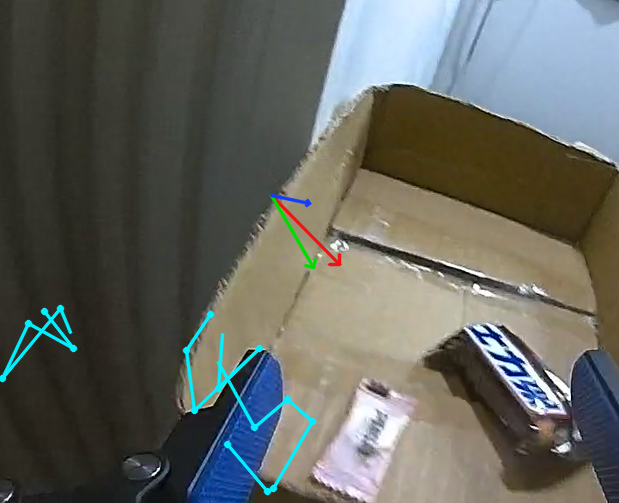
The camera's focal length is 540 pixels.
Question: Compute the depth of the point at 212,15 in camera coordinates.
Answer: 8.1 inches.

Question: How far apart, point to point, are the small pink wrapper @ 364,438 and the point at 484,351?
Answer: 2.4 inches.

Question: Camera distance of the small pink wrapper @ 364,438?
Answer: 7.1 inches.

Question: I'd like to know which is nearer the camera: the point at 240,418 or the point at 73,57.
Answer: The point at 240,418.

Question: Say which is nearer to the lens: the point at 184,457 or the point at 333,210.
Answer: The point at 184,457.

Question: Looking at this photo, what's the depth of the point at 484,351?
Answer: 8.0 inches.

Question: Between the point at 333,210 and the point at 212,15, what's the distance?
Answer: 4.6 inches.

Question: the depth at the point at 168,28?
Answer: 8.5 inches.

